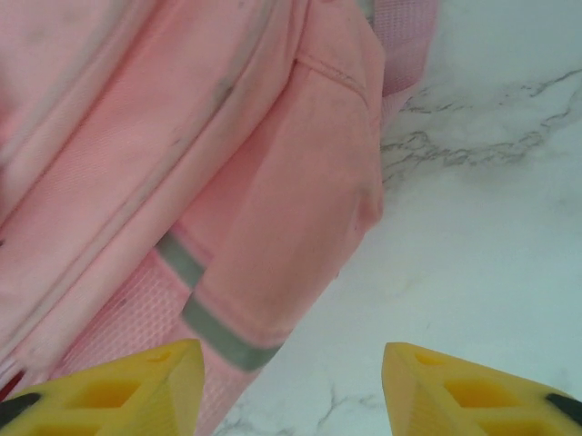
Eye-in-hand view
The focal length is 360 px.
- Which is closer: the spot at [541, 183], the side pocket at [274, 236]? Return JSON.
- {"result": "side pocket at [274, 236]"}
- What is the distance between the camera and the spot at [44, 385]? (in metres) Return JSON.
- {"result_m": 0.067}
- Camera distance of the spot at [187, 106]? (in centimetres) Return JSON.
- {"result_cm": 11.0}
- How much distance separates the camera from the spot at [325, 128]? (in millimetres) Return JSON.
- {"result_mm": 116}
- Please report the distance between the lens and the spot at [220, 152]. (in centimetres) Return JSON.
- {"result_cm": 11.6}
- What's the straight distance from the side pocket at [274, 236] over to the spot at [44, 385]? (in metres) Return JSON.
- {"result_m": 0.068}
